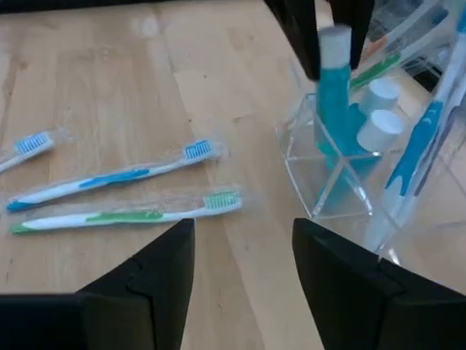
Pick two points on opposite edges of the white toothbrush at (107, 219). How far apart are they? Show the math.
True size ≈ 18.4 cm
Opposite edges: (13, 234), (242, 199)
Apparent size = √((242 − 13)² + (234 − 199)²) = 232 px
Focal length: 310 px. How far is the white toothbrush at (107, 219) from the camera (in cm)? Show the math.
Distance = focal length × true size / apparent size = 310 × 18.4 / 232 = 24.6 cm
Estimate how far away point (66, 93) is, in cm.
35.9
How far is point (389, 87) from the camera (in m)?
0.22
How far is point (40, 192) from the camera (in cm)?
26.3
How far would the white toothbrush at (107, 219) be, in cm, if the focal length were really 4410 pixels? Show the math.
Distance = focal length × true size / apparent size = 4410 × 18.4 / 232 = 349.8 cm
